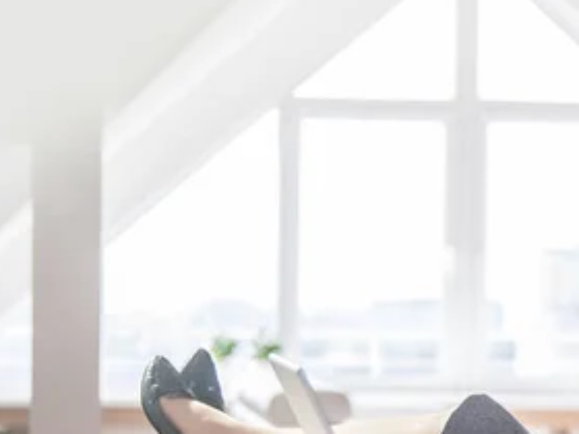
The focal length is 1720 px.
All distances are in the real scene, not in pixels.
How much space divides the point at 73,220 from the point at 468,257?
4.46 m

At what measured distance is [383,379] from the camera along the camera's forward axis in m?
9.32

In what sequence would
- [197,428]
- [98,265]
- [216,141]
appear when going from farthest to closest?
[216,141] → [98,265] → [197,428]

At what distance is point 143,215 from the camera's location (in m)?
9.08

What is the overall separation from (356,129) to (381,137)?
144mm

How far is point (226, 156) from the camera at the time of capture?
9205 mm

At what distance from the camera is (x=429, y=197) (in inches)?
369

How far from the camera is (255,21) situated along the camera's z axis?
800cm

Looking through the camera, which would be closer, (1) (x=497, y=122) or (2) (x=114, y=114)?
(2) (x=114, y=114)

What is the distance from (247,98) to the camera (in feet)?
29.5

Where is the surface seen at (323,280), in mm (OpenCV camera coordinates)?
(184, 342, 9341)

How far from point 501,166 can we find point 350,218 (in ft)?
2.86

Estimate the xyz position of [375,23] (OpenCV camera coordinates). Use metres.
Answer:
(0.46, -1.04, 9.32)

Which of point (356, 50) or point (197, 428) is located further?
point (356, 50)

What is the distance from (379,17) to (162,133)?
4.82ft

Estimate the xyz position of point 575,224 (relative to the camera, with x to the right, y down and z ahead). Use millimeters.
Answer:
(1581, 38, 9445)

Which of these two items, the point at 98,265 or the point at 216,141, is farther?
the point at 216,141

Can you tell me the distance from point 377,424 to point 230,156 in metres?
6.76

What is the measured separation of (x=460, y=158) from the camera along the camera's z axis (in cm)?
932

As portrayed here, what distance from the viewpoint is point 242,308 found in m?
9.26

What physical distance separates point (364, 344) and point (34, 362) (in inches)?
172

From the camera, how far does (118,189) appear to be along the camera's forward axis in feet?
28.7

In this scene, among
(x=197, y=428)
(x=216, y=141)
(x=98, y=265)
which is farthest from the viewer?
(x=216, y=141)
